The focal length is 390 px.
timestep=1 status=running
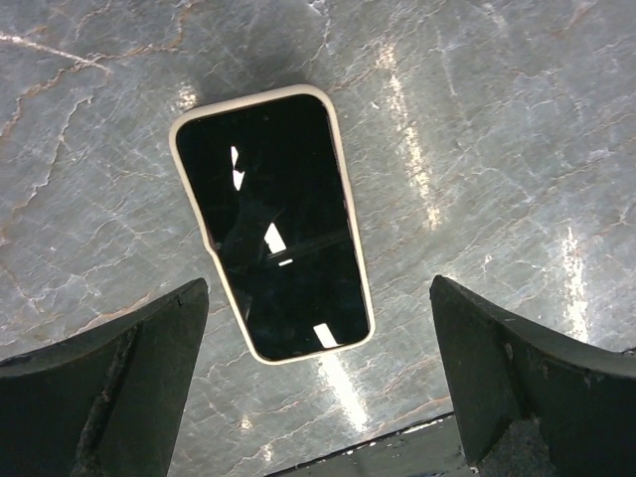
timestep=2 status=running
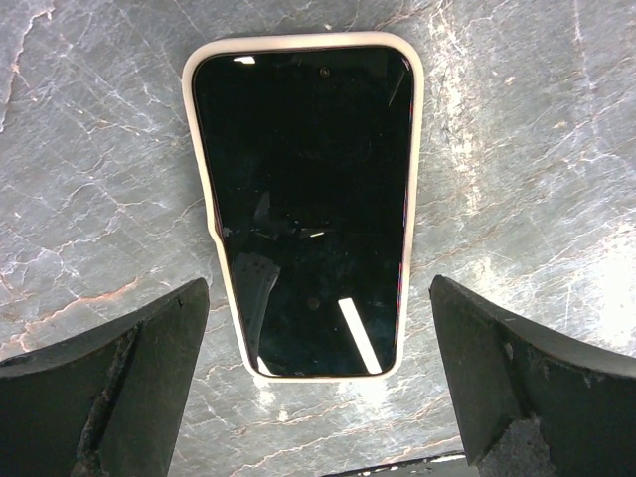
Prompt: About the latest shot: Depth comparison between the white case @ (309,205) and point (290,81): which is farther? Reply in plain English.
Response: Of the white case @ (309,205) and point (290,81), the one with the larger depth is the white case @ (309,205).

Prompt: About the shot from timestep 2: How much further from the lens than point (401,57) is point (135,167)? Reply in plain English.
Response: Taking point (401,57) as the reference, point (135,167) is farther away by 2.3 centimeters.

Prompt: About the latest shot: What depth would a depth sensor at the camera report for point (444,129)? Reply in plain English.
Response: The image puts point (444,129) at a depth of 13.8 centimeters.

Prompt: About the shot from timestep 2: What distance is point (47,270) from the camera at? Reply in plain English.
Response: Point (47,270) sits 17.1 centimeters from the camera.

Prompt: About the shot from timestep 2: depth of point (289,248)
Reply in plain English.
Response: The camera is separated from point (289,248) by 15.5 centimeters.

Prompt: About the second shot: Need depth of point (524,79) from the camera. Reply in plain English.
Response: Relative to the camera, point (524,79) sits at a depth of 12.9 centimeters.

